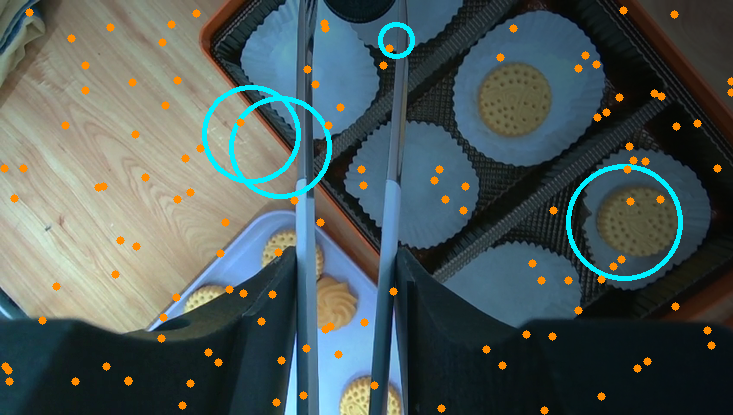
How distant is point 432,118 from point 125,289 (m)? Estimated: 0.285 metres.
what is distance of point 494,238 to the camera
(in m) Roughly 0.234 metres from the viewpoint.
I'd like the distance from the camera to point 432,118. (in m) Approximately 0.254 metres.
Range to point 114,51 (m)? Approximately 0.290 metres.
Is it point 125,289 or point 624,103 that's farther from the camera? Looks like point 125,289.
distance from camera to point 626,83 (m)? I'd estimate 0.229 metres.
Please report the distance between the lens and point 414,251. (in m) The camera is 0.261 metres from point 414,251.
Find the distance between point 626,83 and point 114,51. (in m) 0.367 metres
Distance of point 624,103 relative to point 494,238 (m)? About 0.117 metres, straight-line.
